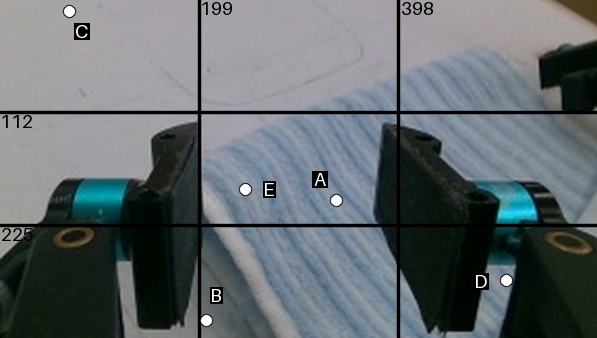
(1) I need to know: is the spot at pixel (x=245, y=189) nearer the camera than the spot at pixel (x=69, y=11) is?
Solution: Yes.
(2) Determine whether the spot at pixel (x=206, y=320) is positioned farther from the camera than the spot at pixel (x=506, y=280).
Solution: No.
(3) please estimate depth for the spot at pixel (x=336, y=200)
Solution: 19.5 centimeters.
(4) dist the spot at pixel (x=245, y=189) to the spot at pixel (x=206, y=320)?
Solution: 5.0 centimeters.
